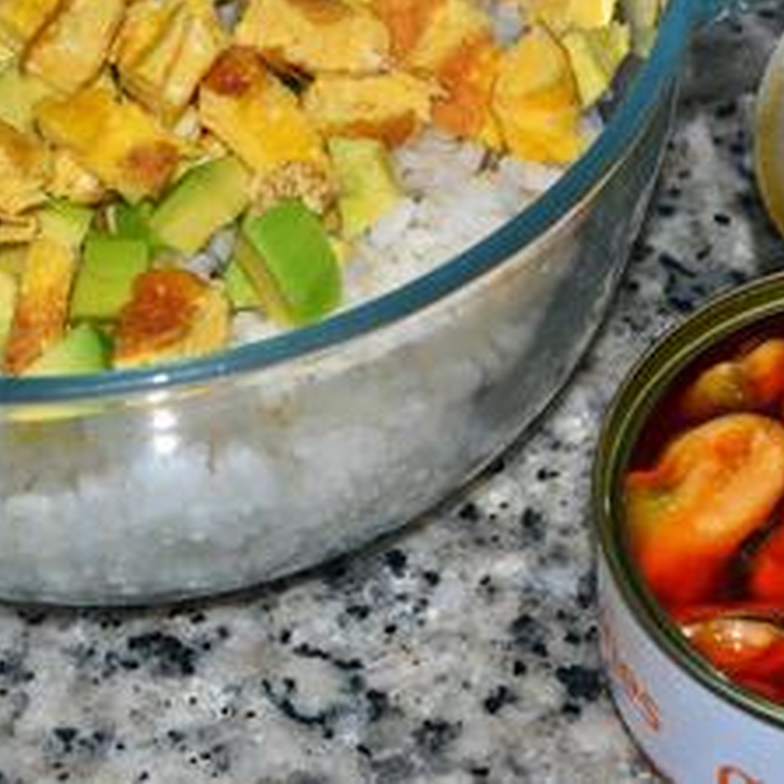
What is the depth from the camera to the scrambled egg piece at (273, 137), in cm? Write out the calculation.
Opposite edges: (213, 65), (323, 205)
True size across the line of sight: about 2.3 cm
Apparent size = sqrt((323 - 213)^2 + (205 - 65)^2) = 178 px
Focal length: about 3560 px
Depth = focal length * true size / apparent size = 3560 * 2.3 / 178 = 46.0 cm
